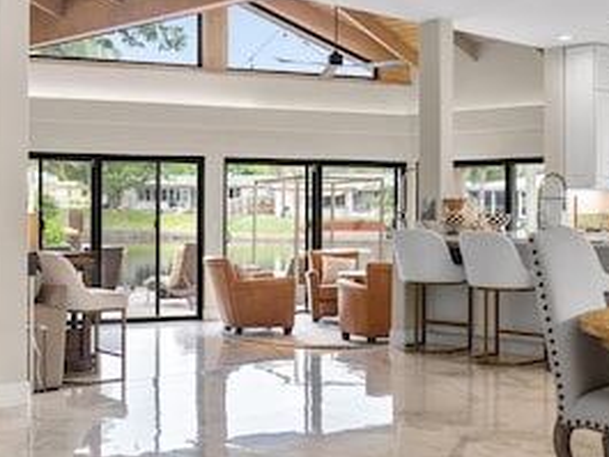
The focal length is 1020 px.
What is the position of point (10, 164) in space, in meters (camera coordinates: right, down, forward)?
(-1.70, -0.37, 5.86)

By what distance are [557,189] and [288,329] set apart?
123 inches

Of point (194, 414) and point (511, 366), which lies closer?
point (194, 414)

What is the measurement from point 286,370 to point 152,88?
5.30 meters

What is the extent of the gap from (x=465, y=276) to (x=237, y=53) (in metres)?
5.28

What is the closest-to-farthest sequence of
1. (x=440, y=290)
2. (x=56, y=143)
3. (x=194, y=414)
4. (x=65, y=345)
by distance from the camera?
(x=194, y=414) → (x=65, y=345) → (x=440, y=290) → (x=56, y=143)

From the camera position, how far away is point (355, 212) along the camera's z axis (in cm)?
1285

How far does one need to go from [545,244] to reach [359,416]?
7.60 feet

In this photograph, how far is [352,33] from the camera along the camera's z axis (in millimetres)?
12540

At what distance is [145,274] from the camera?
1173cm

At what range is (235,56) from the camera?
12287 millimetres

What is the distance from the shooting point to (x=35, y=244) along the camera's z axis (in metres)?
9.85

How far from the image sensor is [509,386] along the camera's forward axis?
22.2 ft

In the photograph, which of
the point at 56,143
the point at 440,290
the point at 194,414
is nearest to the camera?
the point at 194,414

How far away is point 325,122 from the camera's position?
490 inches

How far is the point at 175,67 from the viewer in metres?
11.9

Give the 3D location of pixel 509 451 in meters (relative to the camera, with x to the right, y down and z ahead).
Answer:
(0.98, 1.07, 4.88)

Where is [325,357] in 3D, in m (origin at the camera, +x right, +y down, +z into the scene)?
(0.16, 1.04, 8.20)

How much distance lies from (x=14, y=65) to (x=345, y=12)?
6912 millimetres

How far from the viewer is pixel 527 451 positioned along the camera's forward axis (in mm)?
4887

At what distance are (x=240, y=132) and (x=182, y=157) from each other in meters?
0.76

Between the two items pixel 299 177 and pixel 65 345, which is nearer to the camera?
pixel 65 345

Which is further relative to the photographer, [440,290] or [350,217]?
[350,217]
